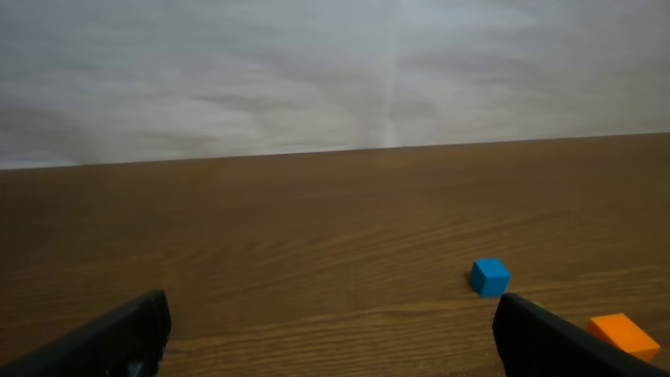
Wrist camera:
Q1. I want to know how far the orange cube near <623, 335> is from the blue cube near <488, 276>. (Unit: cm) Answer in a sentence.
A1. Between the orange cube near <623, 335> and the blue cube near <488, 276>, the distance is 12.4 cm.

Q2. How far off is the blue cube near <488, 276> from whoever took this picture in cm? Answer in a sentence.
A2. Measured from the camera, the blue cube near <488, 276> is 33.8 cm away.

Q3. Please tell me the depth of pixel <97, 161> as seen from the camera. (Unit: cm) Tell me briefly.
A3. The camera depth at pixel <97, 161> is 58.3 cm.

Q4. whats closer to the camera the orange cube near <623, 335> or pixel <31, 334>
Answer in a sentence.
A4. Depth-wise, of the orange cube near <623, 335> and pixel <31, 334>, the nearer is the orange cube near <623, 335>.

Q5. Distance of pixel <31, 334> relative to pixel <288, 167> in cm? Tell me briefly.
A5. Going straight from pixel <288, 167> to pixel <31, 334> covers 39.8 cm.

